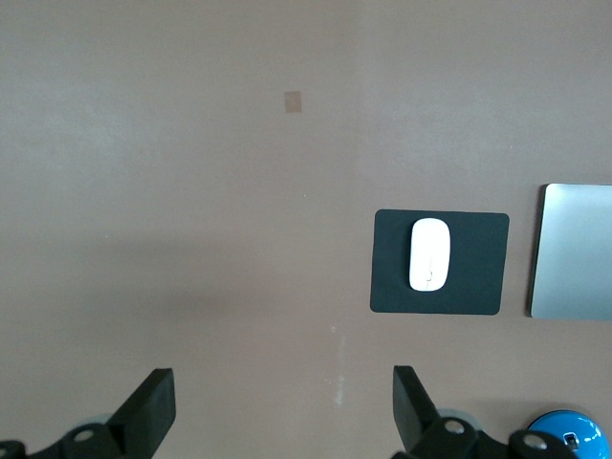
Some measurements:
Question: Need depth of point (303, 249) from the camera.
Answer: 567 millimeters.

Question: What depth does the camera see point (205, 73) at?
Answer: 529 millimeters.

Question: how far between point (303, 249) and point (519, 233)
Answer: 333 millimeters.

